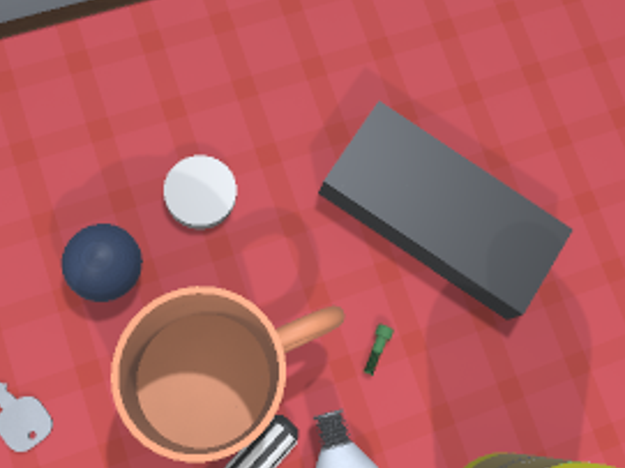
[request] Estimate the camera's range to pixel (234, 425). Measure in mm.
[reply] Its depth is about 492 mm.
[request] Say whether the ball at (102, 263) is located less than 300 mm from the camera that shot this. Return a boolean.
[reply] False
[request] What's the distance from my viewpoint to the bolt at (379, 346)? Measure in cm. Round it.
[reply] About 50 cm.
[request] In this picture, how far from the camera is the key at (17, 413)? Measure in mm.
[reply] I'd estimate 485 mm.
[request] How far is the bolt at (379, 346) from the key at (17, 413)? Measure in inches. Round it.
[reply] That's roughly 7 in.
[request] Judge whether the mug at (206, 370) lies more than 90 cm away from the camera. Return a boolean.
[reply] False
